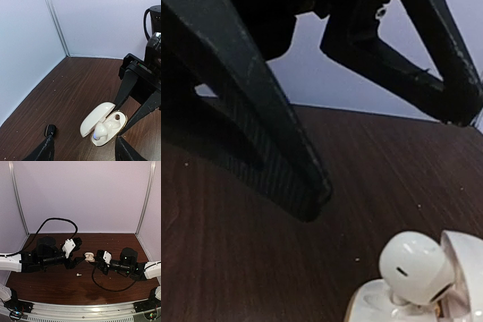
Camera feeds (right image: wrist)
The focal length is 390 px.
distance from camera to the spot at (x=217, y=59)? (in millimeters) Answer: Roughly 71 millimeters.
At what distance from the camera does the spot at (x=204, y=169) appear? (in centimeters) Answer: Roughly 47.5 centimeters from the viewpoint.
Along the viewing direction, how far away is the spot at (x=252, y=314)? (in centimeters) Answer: 31.9 centimeters, roughly.
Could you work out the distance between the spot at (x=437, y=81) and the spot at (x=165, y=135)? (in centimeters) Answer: Estimated: 8.6 centimeters.
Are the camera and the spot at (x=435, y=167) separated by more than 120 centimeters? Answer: no
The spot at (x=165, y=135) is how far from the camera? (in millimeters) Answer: 105 millimeters or so.
